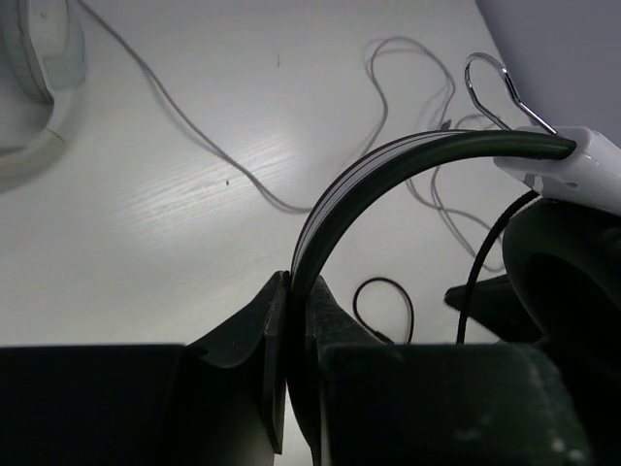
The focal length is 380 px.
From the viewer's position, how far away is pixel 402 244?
542 millimetres

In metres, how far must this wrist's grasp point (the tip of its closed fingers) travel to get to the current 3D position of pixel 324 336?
0.066

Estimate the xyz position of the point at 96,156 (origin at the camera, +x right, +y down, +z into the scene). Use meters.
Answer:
(-0.228, -0.086, 0.397)

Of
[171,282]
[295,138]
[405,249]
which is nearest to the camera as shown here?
[171,282]

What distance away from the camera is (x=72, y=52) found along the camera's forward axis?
337mm

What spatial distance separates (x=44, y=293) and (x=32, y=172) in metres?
0.120

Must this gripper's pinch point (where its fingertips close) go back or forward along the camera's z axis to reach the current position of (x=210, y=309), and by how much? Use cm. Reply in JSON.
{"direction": "forward", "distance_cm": 27.0}

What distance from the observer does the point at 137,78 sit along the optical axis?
0.427 meters

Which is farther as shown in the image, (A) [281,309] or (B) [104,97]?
(B) [104,97]

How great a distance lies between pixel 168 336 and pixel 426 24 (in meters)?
0.628

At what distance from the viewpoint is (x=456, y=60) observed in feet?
2.150

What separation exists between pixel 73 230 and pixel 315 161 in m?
0.292

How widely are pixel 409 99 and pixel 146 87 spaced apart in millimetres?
383

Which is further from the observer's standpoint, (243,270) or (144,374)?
(243,270)

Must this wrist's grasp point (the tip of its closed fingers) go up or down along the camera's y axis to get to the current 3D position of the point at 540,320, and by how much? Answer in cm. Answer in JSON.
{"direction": "down", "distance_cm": 2.0}

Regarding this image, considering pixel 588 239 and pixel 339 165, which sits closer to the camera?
pixel 588 239

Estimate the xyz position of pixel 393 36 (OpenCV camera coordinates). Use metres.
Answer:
(0.128, -0.323, 0.604)

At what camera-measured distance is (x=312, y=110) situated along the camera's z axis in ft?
1.698

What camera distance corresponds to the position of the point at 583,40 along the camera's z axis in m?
0.614

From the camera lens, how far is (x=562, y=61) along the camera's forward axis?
0.650 m

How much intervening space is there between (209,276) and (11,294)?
181mm

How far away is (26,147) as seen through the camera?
13.13 inches

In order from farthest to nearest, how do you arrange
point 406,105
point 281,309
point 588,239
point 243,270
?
1. point 406,105
2. point 243,270
3. point 588,239
4. point 281,309

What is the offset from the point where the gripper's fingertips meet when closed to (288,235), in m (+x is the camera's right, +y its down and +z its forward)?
(-0.025, -0.020, 0.324)

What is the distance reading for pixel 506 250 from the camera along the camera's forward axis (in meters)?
0.164

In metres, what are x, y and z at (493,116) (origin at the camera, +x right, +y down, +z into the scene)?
(0.312, -0.210, 0.653)

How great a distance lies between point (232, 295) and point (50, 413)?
1.347 feet
